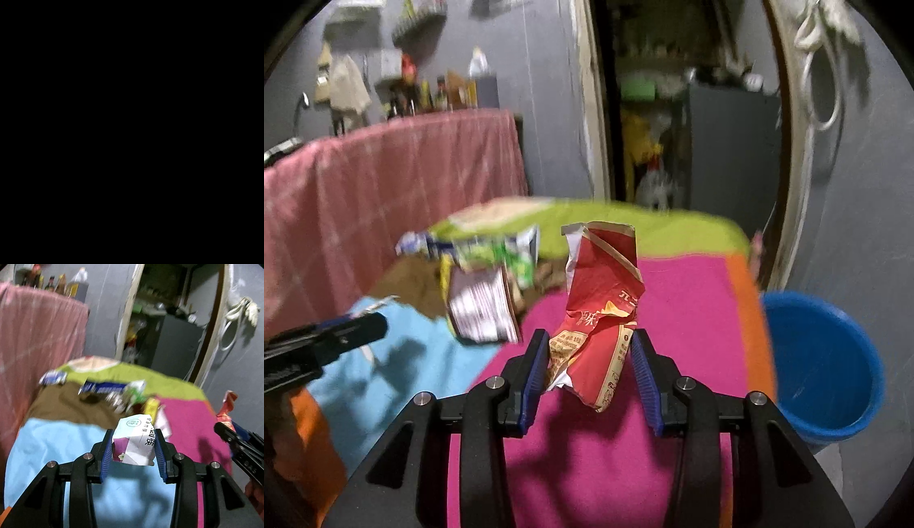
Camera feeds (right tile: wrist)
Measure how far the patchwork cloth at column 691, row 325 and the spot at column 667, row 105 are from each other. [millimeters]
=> Around 1859mm, point to point.
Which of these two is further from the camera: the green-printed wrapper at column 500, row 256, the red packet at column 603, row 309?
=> The green-printed wrapper lies farther out.
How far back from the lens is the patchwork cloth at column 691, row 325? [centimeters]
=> 17.5cm, roughly.
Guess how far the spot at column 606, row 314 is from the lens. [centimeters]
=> That's 11.6cm.
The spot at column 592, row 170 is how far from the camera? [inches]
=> It's 29.9in away.
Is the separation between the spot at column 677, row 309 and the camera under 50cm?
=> yes
